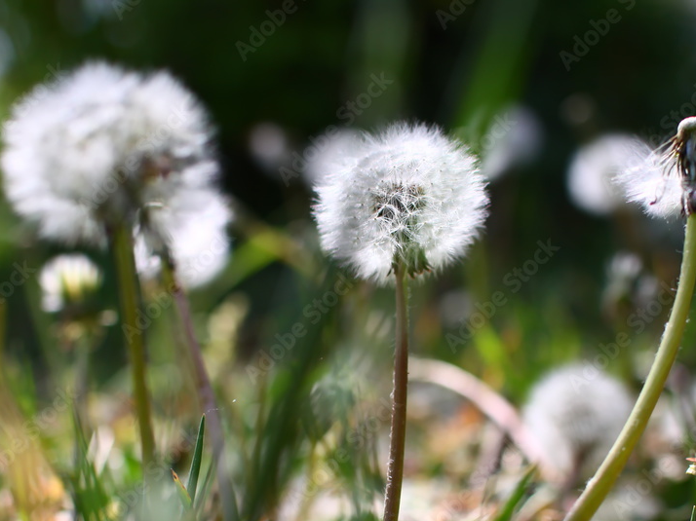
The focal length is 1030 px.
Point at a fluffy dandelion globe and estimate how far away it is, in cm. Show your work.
Location: (113, 160)
Endpoints: (4, 136), (214, 179)
Apparent size = √((214 - 4)² + (179 - 136)²) = 214 px
Actual size ≈ 5.4 cm
Depth = focal length × actual size / apparent size = 1030 × 5.4 / 214 = 26.0 cm
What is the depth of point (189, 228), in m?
0.262
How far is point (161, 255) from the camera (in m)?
0.242
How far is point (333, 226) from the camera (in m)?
0.206
